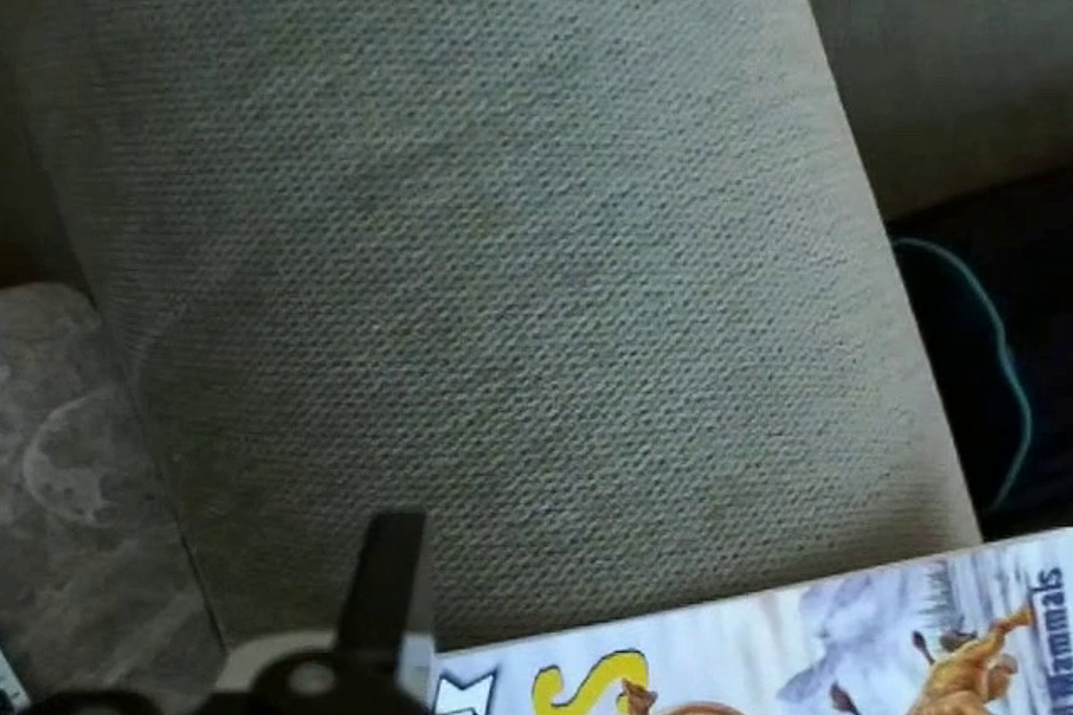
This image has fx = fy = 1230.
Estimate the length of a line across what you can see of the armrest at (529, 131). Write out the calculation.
Real span ≈ 24.9 cm
Edge pixels: (85, 278), (818, 37)
Span in the image = sqrt((818 - 85)^2 + (278 - 37)^2) = 772 px
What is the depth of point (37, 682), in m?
0.429
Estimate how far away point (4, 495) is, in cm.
42.9
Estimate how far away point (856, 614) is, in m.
0.356
